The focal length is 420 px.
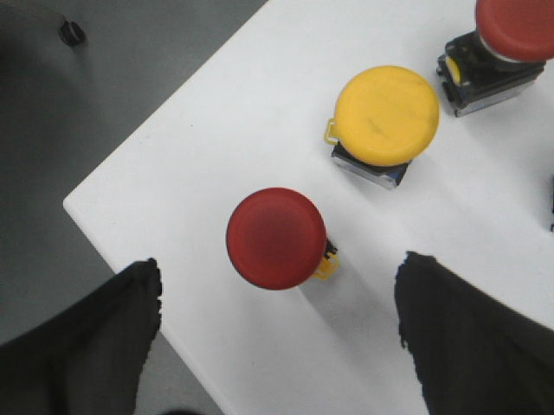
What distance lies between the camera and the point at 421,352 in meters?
0.106

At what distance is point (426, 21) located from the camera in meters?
0.237

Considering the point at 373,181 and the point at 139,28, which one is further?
the point at 139,28

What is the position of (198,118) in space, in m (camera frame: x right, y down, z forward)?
(-0.047, -0.041, 0.251)

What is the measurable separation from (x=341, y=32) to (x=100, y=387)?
0.218 m

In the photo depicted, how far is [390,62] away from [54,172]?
44.11 inches

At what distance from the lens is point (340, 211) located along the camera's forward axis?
0.756 ft

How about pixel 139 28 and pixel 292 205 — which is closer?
pixel 292 205

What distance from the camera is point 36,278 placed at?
1.114m

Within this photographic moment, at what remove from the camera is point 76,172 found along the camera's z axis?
44.39 inches

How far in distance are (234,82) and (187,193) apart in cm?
7.1

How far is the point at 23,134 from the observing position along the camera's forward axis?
3.849ft

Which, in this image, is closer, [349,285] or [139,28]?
[349,285]

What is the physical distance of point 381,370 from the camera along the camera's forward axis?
0.216 metres

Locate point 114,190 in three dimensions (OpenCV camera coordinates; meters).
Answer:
(-0.097, 0.001, 0.254)

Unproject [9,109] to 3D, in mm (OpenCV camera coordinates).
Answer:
(-748, -220, 1192)

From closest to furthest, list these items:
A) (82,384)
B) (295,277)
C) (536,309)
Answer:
(82,384) < (295,277) < (536,309)

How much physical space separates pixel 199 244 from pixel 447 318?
0.554 feet

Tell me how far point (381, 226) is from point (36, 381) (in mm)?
187

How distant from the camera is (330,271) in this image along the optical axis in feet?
0.632

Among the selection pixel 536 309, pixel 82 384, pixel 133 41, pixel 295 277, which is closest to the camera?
pixel 82 384

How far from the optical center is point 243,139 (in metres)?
0.245

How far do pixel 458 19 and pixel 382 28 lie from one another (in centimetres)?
4.1
